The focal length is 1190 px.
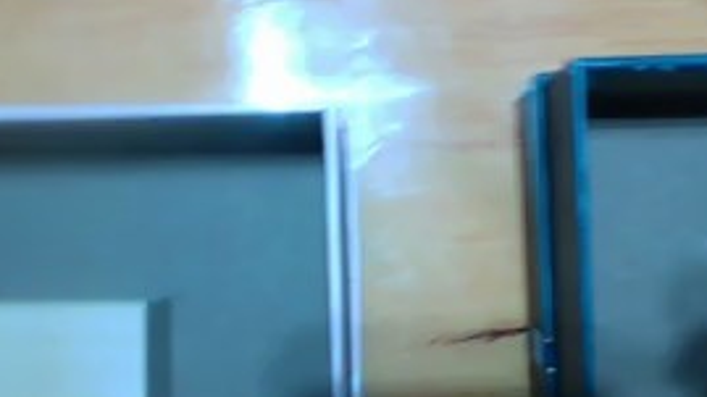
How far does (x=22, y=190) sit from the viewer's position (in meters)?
0.35

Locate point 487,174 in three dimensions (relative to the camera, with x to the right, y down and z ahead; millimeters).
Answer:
(41, -7, 367)

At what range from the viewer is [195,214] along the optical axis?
356 mm

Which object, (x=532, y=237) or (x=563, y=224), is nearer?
(x=563, y=224)

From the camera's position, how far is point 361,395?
1.194 feet

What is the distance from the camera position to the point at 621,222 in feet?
1.19

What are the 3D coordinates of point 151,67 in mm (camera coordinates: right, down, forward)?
(-62, -40, 362)

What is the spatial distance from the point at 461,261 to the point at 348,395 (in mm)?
67

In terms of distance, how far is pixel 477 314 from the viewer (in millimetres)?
366

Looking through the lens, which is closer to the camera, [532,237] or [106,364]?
[106,364]

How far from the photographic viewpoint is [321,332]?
35.8cm

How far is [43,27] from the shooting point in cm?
36.1

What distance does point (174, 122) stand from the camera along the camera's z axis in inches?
13.10

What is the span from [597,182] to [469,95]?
0.05 m

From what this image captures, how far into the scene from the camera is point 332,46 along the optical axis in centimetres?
36.4

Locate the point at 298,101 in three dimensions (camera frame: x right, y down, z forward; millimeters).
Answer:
(-17, -30, 364)

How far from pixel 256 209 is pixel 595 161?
0.10 metres

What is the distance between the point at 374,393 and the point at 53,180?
0.382 feet

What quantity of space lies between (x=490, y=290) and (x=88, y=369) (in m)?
0.13

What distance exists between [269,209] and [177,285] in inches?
1.41
